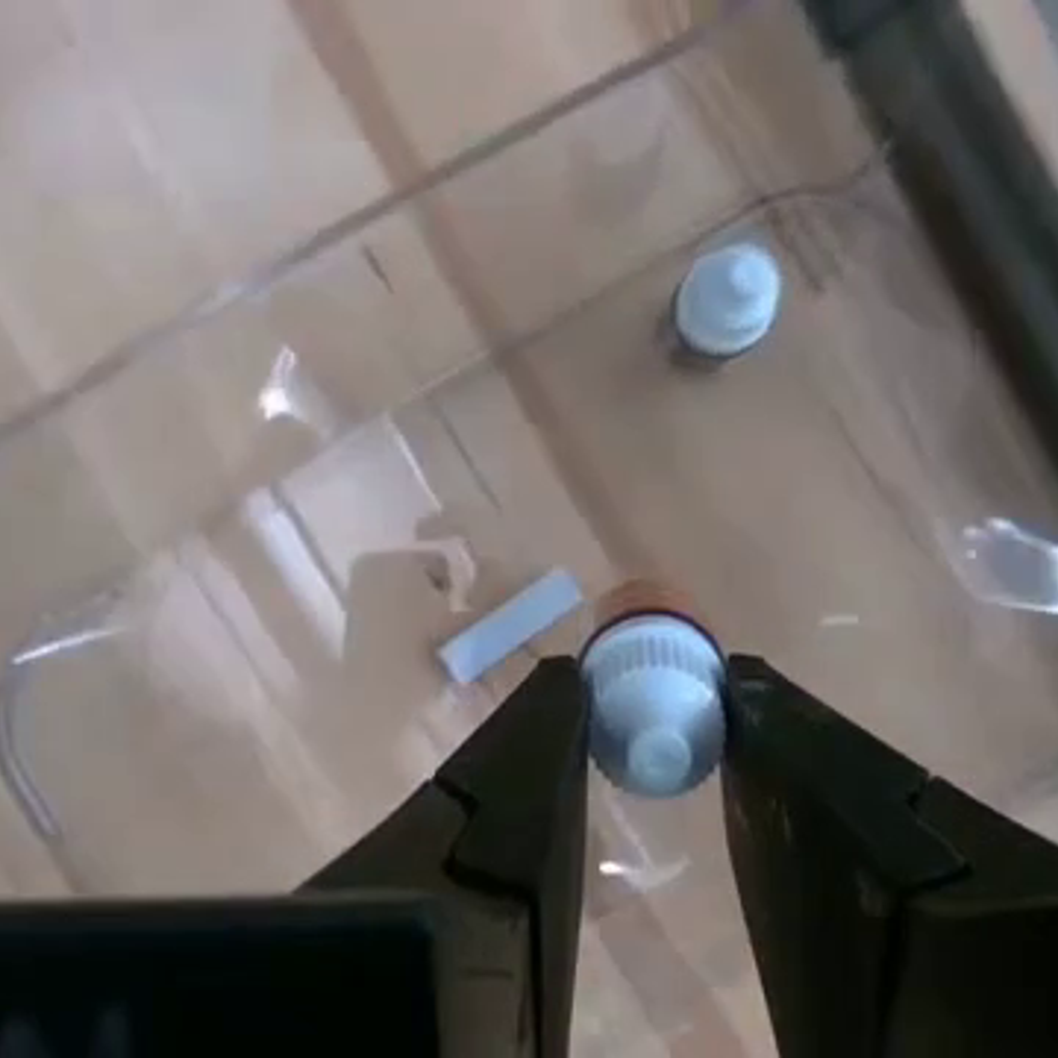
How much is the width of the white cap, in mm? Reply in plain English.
Best guess: 21 mm.
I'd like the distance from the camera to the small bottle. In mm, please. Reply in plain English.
I'd say 96 mm.
